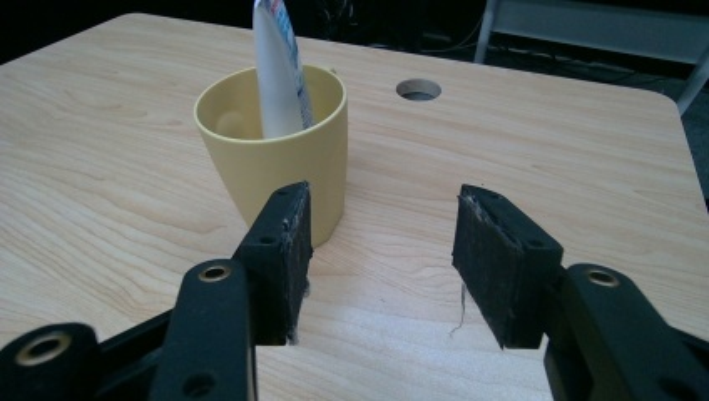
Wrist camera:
How far from the camera would you say pixel <597, 154> is in inches? No need to be exact. Reply in plain English. Pixel <597, 154> is at a depth of 12 in.
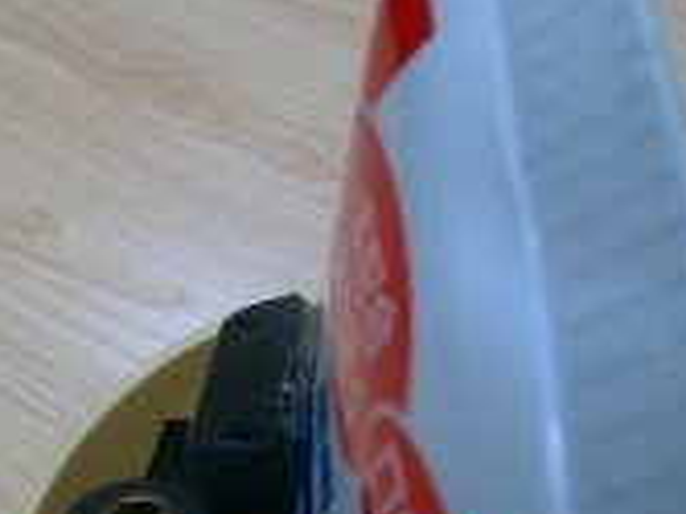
How far from the camera would you say pixel <10, 145> is in inches? No need to be exact. Reply in plain English. Pixel <10, 145> is at a depth of 11 in.
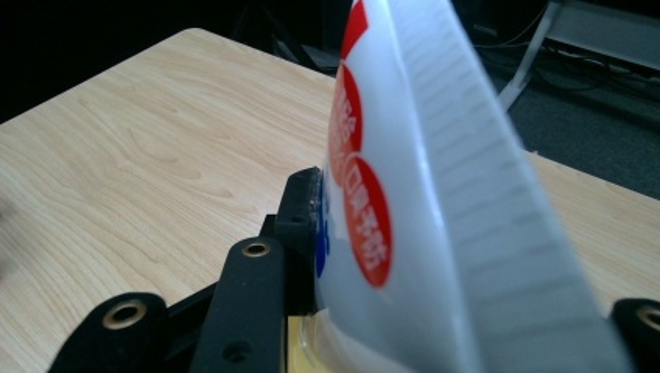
How far from the camera would you say pixel <103, 117> is in inches? No need to be exact. Reply in plain English. Pixel <103, 117> is at a depth of 18 in.
